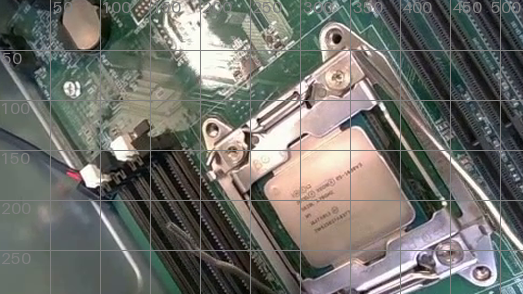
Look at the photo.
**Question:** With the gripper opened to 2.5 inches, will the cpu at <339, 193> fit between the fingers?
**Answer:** Yes

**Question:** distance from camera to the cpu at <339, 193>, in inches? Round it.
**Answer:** Approx. 6 inches

